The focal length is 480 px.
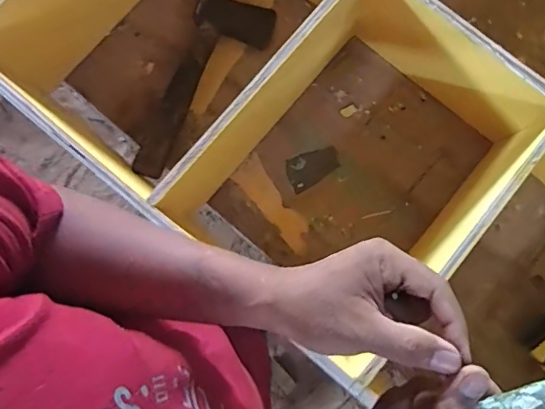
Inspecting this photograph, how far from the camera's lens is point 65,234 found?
14.82 inches

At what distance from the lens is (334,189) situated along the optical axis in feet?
2.370

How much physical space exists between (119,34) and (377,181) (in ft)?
1.553

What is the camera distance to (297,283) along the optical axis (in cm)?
34.5

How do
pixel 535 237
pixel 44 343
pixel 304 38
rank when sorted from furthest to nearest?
pixel 535 237, pixel 304 38, pixel 44 343

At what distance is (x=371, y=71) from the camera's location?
2.395 feet

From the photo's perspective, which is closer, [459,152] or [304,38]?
[304,38]

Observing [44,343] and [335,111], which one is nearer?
[44,343]

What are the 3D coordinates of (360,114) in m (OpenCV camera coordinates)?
(0.141, -0.145, 0.736)

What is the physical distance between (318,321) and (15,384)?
0.173 metres

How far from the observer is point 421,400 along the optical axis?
32.9cm

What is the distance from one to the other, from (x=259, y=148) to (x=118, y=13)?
29.9 cm

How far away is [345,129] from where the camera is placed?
28.99 inches

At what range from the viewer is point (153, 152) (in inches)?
26.71

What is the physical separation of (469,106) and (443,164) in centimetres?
9.5

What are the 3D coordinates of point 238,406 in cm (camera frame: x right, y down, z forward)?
(-2.7, 17.2, 43.1)

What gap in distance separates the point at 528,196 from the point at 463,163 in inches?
4.66

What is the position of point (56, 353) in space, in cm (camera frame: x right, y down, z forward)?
(-10.6, 7.3, 25.5)

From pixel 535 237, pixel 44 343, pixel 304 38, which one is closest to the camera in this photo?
pixel 44 343

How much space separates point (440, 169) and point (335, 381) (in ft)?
1.197

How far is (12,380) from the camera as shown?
0.229 metres

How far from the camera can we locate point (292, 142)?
737 mm
